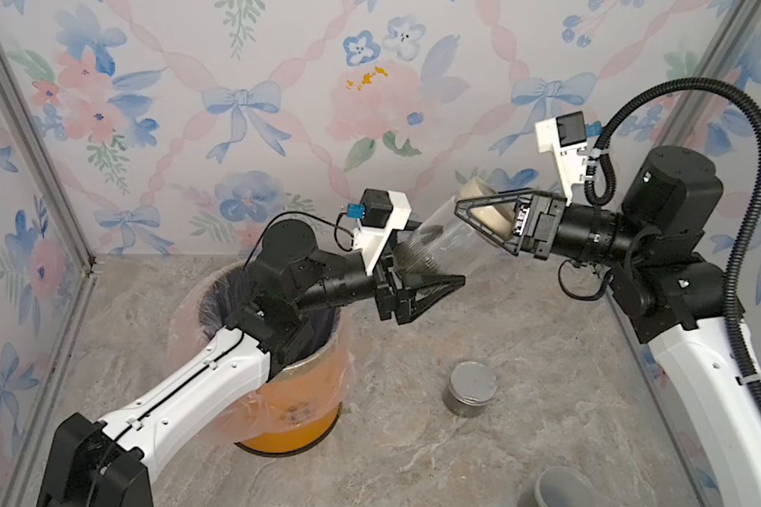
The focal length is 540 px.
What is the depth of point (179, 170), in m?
1.090
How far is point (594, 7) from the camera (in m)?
0.863
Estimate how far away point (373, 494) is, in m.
0.892
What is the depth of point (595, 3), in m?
0.859
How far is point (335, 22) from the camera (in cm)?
88.4
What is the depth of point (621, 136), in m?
1.031
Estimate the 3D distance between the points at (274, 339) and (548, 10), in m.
0.720
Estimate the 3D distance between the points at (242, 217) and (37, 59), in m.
0.466
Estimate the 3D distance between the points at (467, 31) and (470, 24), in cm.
1.1
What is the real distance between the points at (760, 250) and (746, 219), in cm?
50.3
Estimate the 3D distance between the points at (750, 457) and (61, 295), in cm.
118.2
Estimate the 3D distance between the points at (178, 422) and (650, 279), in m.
0.452
